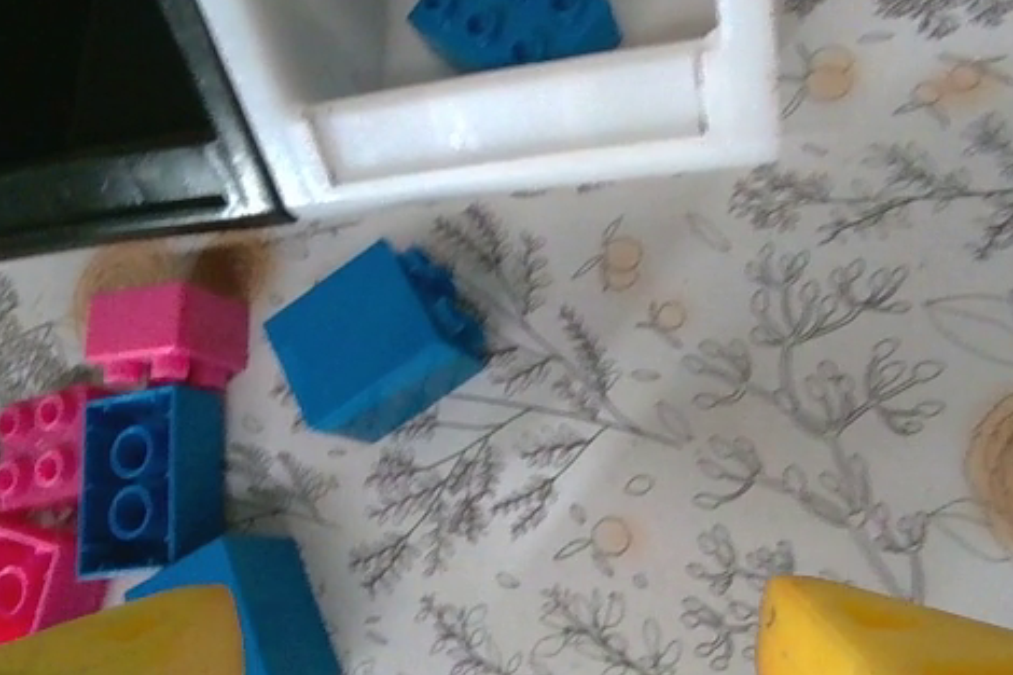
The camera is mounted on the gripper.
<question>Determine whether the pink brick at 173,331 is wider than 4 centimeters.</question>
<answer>No.</answer>
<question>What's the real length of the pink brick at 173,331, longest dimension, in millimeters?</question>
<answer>close to 43 millimeters</answer>
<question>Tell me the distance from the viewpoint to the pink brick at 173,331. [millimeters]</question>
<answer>The pink brick at 173,331 sits about 219 millimeters away.</answer>
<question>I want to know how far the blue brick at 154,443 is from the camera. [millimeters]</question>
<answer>225 millimeters from the camera.</answer>
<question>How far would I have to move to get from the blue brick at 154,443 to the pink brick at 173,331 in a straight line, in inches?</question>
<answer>~1.3 inches</answer>
